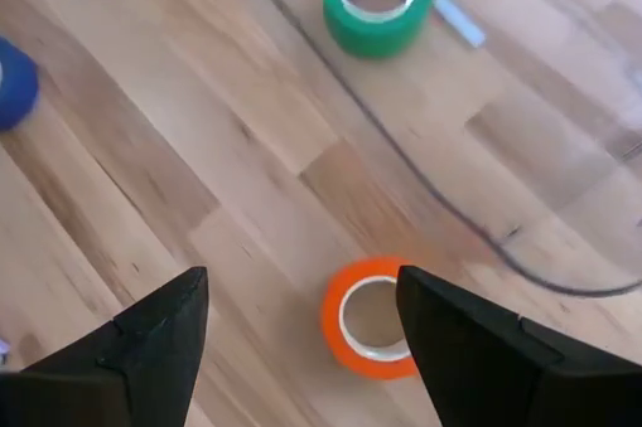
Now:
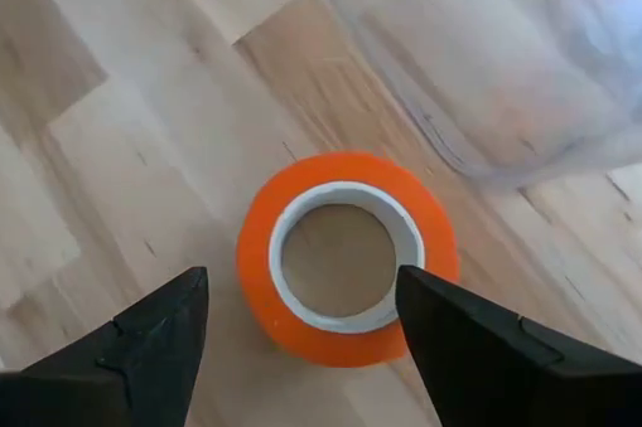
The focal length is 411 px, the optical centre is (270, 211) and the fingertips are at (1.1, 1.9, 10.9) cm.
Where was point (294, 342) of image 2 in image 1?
[355, 366]
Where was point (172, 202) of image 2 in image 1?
[269, 279]
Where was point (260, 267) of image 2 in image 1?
[334, 321]
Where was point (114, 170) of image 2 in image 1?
[232, 263]
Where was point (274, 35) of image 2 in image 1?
[322, 169]
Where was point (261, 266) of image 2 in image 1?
[334, 320]
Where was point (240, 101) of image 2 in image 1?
[305, 213]
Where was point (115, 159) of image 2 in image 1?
[232, 256]
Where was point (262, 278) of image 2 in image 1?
[335, 329]
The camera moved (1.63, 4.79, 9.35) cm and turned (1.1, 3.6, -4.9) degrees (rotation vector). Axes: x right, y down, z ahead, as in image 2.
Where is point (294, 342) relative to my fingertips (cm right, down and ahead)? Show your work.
Same point in image 1: (355, 366)
Lens distortion: small, but the parallax is too slight for a reliable depth
Estimated depth ≈ 11.0 cm
Right of the camera = (x − centre x) × depth ÷ focal length = (294 − 270) × 11.0 ÷ 411 = 0.6 cm
Down from the camera = (y − centre y) × depth ÷ focal length = (342 − 211) × 11.0 ÷ 411 = 3.5 cm
From the fingertips = (right, down, depth) − fingertips = (0.6, 3.5, 11.0) − (1.1, 1.9, 10.9) = (-0.5, 1.6, 0.1) cm
Would the fingertips close on that exact spot? maybe
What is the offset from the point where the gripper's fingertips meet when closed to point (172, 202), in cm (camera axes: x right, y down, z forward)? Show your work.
Same point in image 1: (269, 279)
Lens distortion: small
With the camera's turn undone = (269, 279) rotated by (-1.1, -3.6, 4.9) degrees = (237, 286)
Disparity in y = 286 − 202 = 84 px
Pixels from centre = 286 − 211 = 75 px
Depth = (focal length × move down − pixels from centre × move ahead) ÷ disparity = (411 × 4.79 − 75 × 9.35) ÷ 84 = (1968.69 − 701.25) ÷ 84 = 1267.44 ÷ 84 = 15.1 cm
Right of the camera = (x − centre x) × depth ÷ focal length = (172 − 270) × 15.1 ÷ 411 = -3.6 cm
Down from the camera = (y − centre y) × depth ÷ focal length = (202 − 211) × 15.1 ÷ 411 = -0.3 cm
From the fingertips = (right, down, depth) − fingertips = (-3.6, -0.3, 15.1) − (1.1, 1.9, 10.9) = (-4.7, -2.2, 4.2) cm
Would the fingertips close on that exact spot? no
